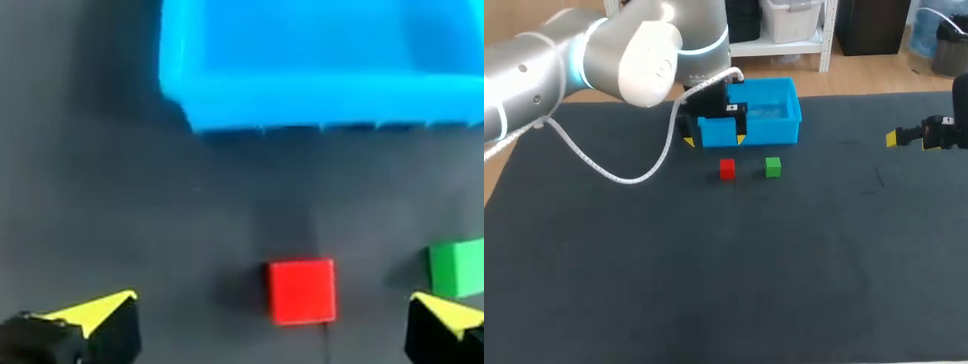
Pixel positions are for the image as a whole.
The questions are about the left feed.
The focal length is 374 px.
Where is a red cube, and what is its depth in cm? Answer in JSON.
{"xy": [300, 292], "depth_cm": 16.7}
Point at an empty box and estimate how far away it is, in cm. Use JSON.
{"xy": [355, 1], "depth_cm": 23.8}
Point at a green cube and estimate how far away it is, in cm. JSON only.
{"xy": [463, 263], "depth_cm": 17.4}
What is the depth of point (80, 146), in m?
0.207
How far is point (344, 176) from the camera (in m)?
0.211
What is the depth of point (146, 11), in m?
0.232
